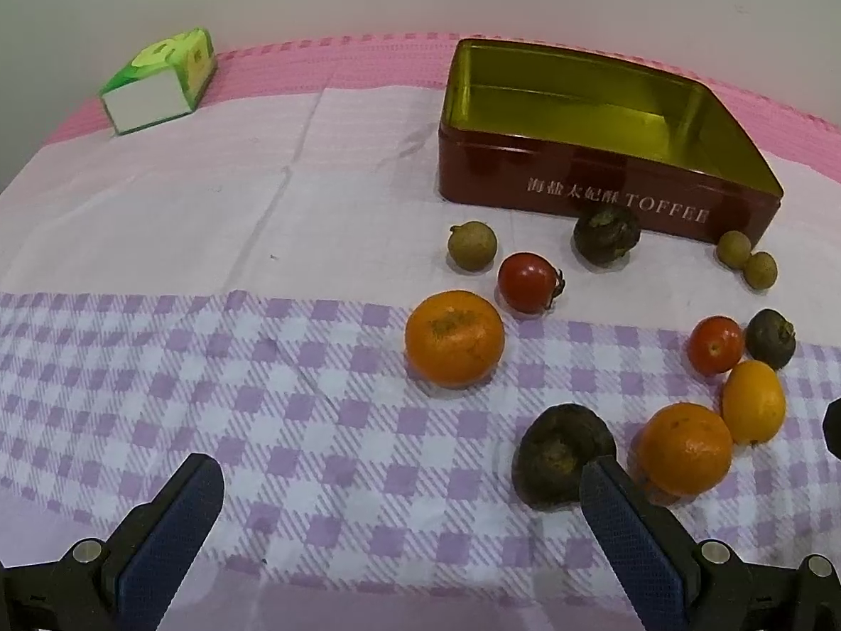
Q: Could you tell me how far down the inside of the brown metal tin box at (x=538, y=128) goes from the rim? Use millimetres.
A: About 51 millimetres
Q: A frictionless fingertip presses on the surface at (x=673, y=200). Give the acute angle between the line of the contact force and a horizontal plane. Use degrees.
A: About 1°
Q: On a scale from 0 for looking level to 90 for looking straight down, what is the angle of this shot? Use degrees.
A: About 55°
